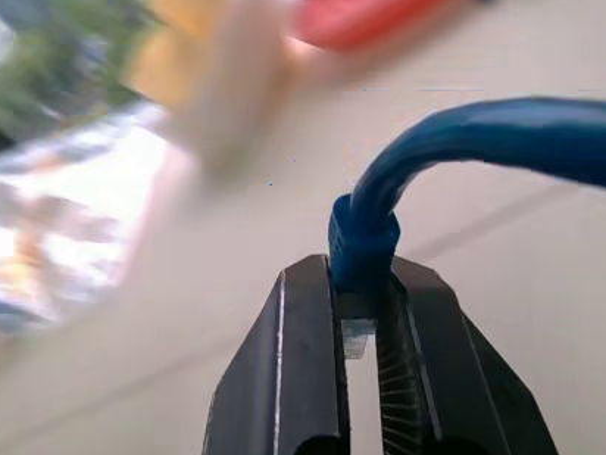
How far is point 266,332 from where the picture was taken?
7.2 centimetres from the camera.

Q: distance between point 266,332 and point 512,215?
It comes to 17.8 centimetres.

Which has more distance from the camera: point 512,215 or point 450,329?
The farther one is point 512,215.

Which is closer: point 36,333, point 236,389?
Point 236,389 is in front.

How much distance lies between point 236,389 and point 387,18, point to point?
Around 35.9 centimetres.

